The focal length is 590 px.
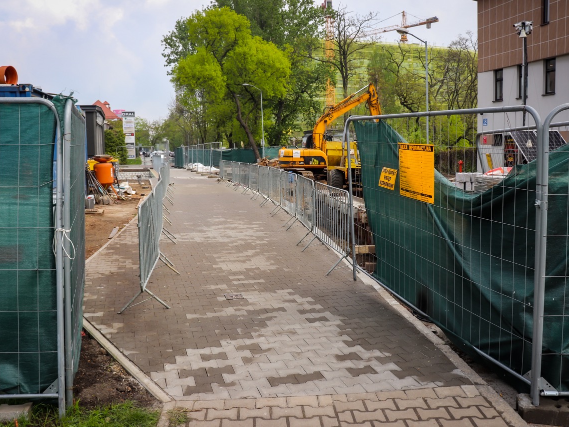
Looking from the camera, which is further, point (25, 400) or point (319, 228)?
point (319, 228)

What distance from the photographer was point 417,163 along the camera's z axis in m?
6.07

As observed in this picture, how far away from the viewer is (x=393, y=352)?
18.8 ft

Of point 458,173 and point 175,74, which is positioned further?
point 175,74

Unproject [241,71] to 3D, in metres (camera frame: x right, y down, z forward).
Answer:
(-3.65, -12.15, 50.20)

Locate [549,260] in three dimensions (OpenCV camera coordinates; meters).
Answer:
(1.96, 0.35, 4.31)

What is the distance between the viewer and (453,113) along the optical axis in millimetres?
5248

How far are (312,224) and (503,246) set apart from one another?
23.8 feet

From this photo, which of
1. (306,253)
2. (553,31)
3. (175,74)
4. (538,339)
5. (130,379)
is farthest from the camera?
(175,74)

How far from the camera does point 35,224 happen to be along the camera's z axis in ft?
13.9

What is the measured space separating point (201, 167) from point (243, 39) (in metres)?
11.6

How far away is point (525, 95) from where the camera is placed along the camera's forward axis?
2108 centimetres

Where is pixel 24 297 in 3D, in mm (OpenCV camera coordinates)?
(-1905, 613, 4300)

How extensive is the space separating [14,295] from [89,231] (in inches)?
413

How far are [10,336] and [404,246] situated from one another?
4160 mm

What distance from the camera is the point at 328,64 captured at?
56.9 m

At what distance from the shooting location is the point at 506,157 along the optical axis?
736 centimetres

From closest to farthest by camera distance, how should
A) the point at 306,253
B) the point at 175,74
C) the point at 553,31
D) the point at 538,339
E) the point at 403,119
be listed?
the point at 538,339, the point at 403,119, the point at 306,253, the point at 553,31, the point at 175,74

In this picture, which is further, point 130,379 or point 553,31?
point 553,31

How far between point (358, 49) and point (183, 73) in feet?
53.0

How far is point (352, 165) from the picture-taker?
2126 centimetres

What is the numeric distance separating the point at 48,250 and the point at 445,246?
355cm

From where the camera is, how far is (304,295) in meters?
7.95
